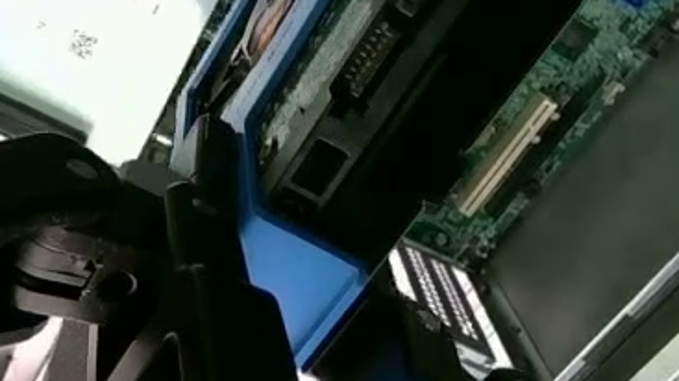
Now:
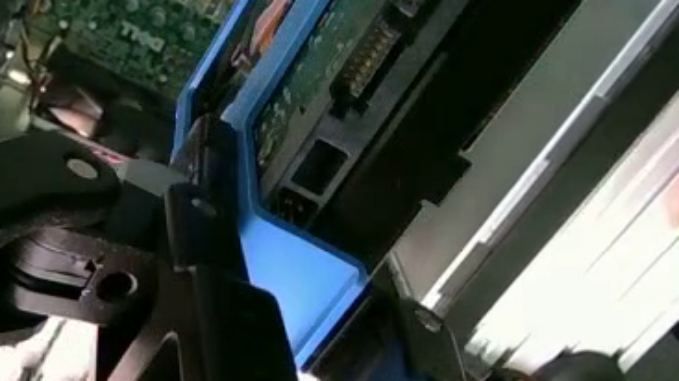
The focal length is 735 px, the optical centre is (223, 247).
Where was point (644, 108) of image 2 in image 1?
out of view
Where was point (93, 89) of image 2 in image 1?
hidden
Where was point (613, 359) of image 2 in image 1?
out of view
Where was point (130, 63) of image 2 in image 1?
hidden
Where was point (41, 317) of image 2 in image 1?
on the gripper
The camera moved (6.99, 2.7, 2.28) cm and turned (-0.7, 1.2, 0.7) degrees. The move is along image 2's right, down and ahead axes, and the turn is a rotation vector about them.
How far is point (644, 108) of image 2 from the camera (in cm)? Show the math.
Same point in image 1: out of view, so can't triangulate
Depth ≈ 28.5 cm
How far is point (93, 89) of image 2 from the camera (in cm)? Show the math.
Same point in image 1: hidden, so can't triangulate
Depth ≈ 36.3 cm
